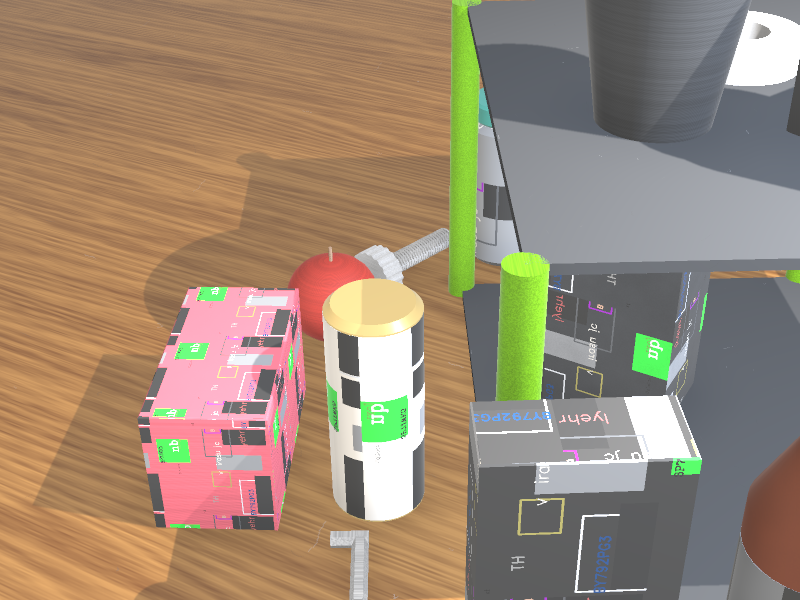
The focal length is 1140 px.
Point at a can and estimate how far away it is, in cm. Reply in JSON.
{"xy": [375, 397], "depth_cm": 58.9}
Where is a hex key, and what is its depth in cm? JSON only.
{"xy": [357, 559], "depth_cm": 60.6}
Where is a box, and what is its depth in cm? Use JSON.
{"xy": [225, 409], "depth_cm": 60.2}
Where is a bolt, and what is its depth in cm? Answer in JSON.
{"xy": [404, 257], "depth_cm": 84.4}
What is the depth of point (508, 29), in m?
0.685
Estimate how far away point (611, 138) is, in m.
0.551
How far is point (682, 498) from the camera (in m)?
0.423
